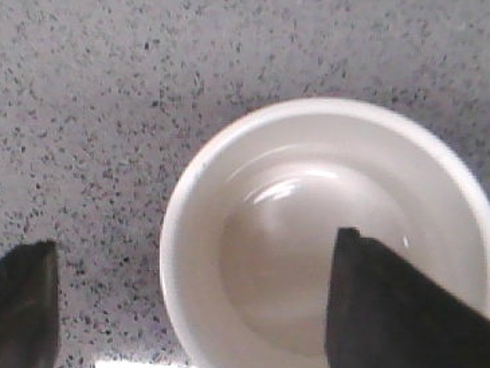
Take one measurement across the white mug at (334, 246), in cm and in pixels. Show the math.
True size ≈ 9.3 cm
Opposite edges: (190, 357), (454, 155)
Apparent size = √((454 − 190)² + (357 − 155)²) = 332 px
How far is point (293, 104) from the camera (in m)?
0.198
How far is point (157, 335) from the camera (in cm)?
26.9
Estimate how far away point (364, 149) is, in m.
0.227
